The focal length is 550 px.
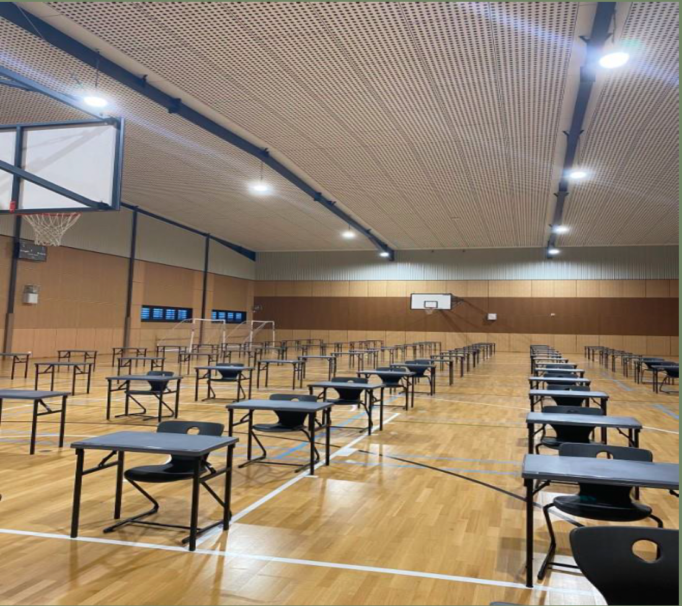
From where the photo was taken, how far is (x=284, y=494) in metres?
4.81

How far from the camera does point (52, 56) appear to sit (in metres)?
8.73

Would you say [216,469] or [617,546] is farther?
[216,469]

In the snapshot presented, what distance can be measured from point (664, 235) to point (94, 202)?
23.7m

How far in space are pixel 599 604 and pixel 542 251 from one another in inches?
1070

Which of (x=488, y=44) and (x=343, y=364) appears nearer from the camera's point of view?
(x=488, y=44)

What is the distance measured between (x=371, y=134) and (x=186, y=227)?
1536cm

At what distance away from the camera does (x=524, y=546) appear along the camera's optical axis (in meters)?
3.74

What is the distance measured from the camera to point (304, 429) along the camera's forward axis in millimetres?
5730

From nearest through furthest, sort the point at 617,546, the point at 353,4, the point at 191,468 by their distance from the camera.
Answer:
the point at 617,546 → the point at 191,468 → the point at 353,4

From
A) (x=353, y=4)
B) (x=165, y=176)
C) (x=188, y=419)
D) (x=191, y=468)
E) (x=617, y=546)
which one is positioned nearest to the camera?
(x=617, y=546)

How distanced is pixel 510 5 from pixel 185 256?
20932mm

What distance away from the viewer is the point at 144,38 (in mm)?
8133

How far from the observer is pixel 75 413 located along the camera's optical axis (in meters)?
8.71

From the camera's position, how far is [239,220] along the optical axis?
75.7 feet

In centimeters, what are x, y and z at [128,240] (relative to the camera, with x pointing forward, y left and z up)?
(2194, 848, 249)

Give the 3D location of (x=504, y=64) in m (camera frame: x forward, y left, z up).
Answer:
(8.49, -2.54, 3.70)

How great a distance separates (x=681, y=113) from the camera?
165 cm

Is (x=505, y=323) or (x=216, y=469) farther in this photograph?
(x=505, y=323)

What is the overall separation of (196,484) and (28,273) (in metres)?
17.1

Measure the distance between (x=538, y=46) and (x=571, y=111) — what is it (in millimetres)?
3014

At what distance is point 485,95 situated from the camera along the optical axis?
381 inches

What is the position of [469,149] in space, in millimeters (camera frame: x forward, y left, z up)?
(12664, -2952, 3538)
